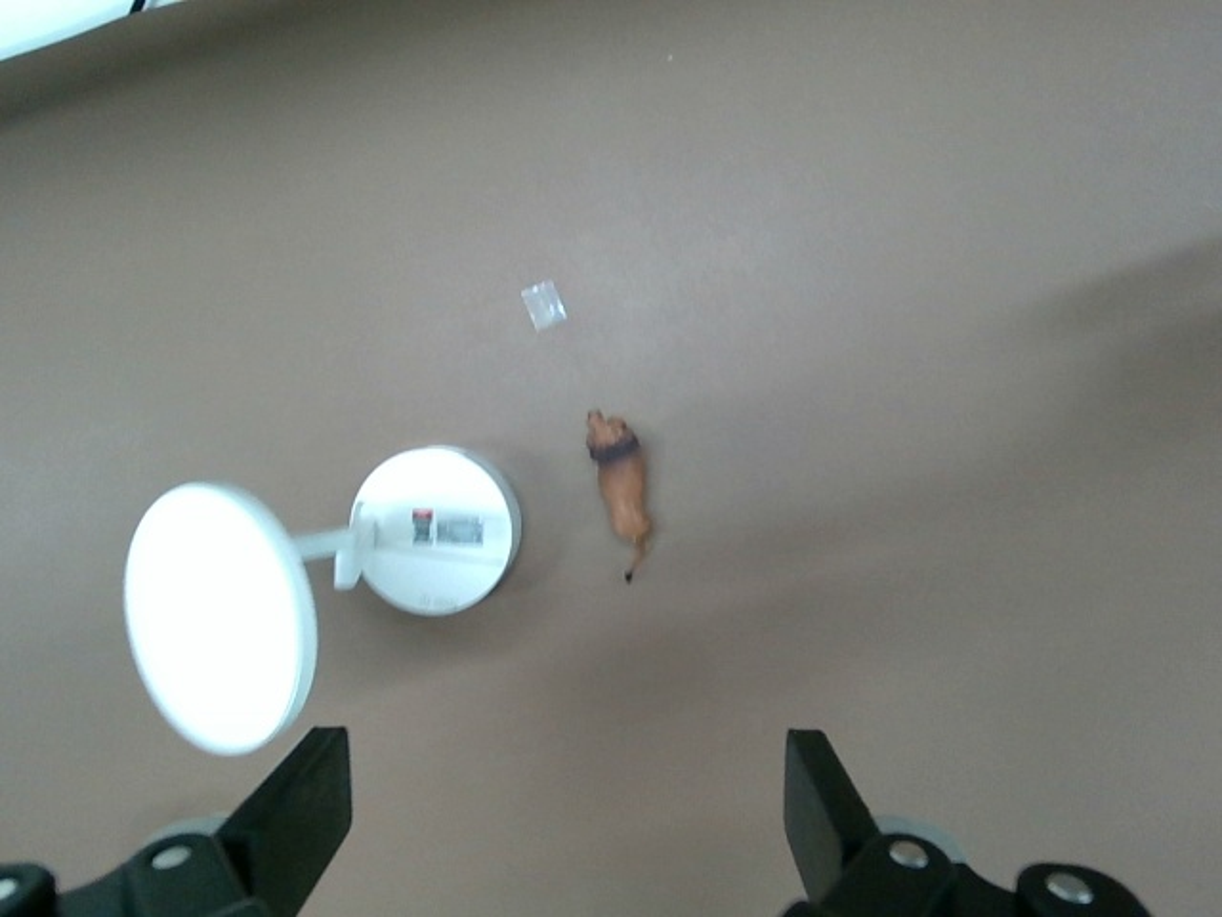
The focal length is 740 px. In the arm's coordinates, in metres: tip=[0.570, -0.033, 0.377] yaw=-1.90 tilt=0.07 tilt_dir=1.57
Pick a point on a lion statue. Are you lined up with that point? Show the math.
Lion statue: pixel (623, 490)
Going straight down, the gripper lands at: (636, 500)
Error right in the picture ≈ -0.009 m
Error up in the picture ≈ 0.008 m
Picture right, in the arm's axes = (cos(yaw), sin(yaw)) = (cos(-1.90), sin(-1.90)) = (-0.323, -0.946)
Picture up, in the arm's axes = (-sin(yaw), cos(yaw)) = (0.946, -0.323)
Move = error right × picture right + error up × picture up = -0.009 × (-0.323, -0.946) + 0.008 × (0.946, -0.323) = (0.010, 0.006) m
Goal = tip + move = (0.570, -0.033) + (0.010, 0.006) = (0.580, -0.027) m
Distance to move = √(0.010² + 0.006²) = 0.012 m
Lined up (within 0.02 m)? 0.012 < 0.02, so yes
